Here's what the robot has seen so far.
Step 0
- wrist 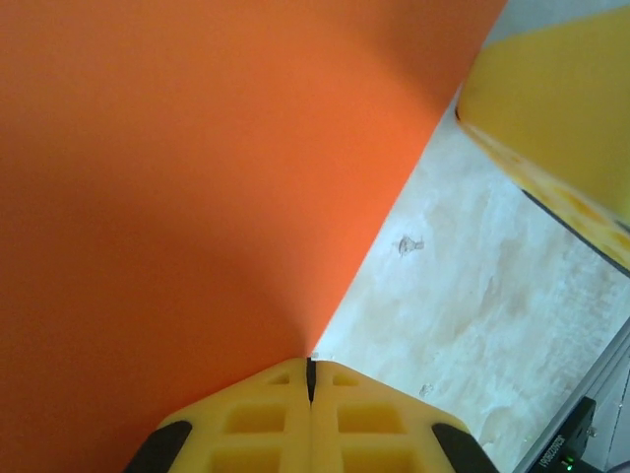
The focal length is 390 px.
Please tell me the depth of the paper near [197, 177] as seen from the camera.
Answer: 7.4 centimeters
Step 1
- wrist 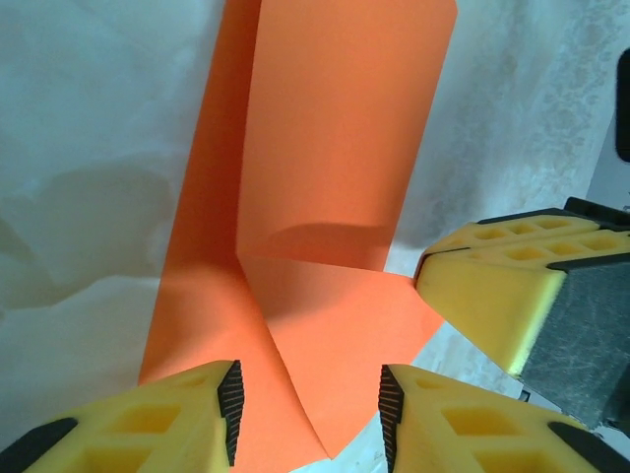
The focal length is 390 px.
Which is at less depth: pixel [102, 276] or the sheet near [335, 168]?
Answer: pixel [102, 276]
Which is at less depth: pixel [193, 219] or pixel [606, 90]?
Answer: pixel [193, 219]
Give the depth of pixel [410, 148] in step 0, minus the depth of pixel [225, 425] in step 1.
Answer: 3.6 centimeters
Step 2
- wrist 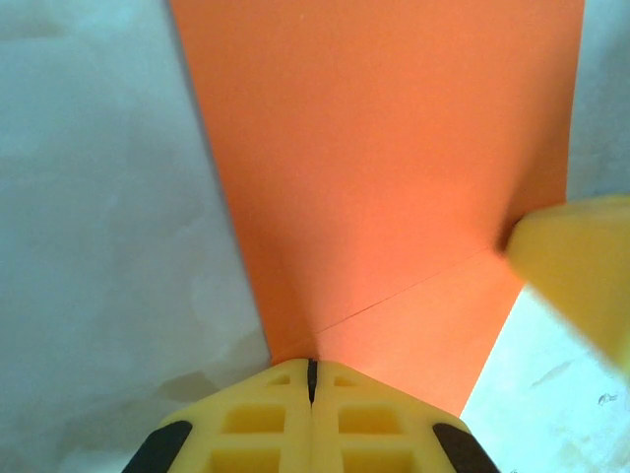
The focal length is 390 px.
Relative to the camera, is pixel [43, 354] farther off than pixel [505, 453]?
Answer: no
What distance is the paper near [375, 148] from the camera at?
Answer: 8.3 centimeters
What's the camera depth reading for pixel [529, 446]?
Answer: 15.1 centimeters
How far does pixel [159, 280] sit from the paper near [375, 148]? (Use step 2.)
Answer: 5.1 centimeters
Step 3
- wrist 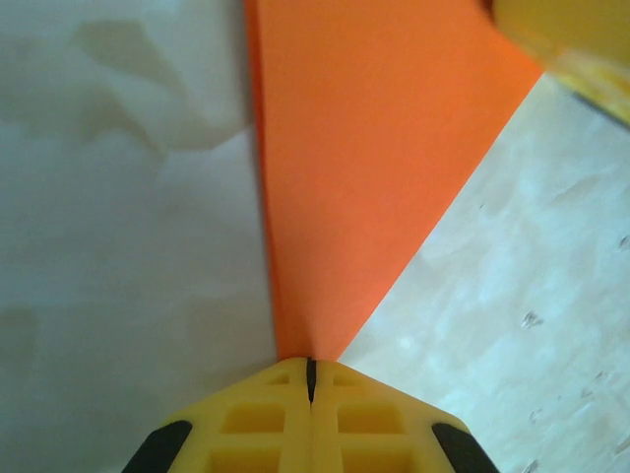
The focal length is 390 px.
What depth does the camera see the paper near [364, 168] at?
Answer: 8.2 centimeters
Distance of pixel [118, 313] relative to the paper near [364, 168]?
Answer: 5.6 centimeters
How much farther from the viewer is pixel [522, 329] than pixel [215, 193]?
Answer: 6.3 centimeters
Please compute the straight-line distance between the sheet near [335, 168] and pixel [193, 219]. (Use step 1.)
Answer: 5.1 centimeters
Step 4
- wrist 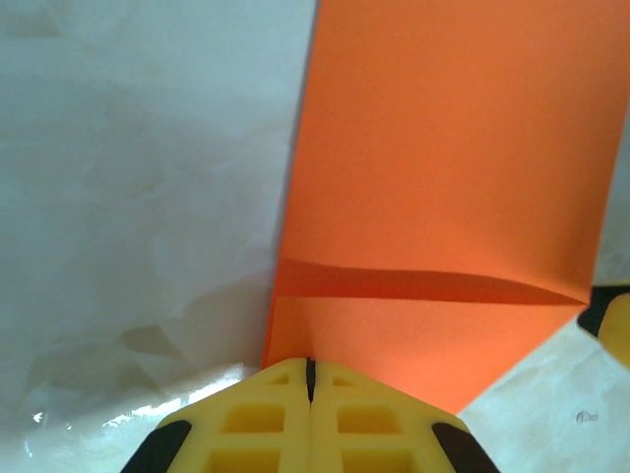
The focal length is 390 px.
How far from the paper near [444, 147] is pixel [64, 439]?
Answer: 12.2 centimeters
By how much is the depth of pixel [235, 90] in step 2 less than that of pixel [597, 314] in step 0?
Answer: 27.4 centimeters
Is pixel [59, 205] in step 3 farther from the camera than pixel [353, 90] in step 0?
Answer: no
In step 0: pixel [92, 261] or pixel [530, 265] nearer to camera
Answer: pixel [92, 261]
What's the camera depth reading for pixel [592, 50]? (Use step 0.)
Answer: 6.0 centimeters
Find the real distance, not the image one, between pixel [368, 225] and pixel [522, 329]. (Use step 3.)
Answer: 8.4 centimeters
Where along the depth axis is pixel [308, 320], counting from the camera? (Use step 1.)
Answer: 13.3 centimeters
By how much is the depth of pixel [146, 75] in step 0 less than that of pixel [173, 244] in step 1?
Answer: 2.4 centimeters
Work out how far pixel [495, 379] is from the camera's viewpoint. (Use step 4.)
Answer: 13.2 centimeters
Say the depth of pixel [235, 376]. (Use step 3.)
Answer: 8.6 centimeters
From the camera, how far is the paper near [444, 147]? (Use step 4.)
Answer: 10.8 centimeters
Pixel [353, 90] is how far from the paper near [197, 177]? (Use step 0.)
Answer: 4.7 centimeters
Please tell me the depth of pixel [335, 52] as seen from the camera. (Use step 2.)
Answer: 7.3 centimeters
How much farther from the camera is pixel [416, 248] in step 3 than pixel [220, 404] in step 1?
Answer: 2.2 centimeters
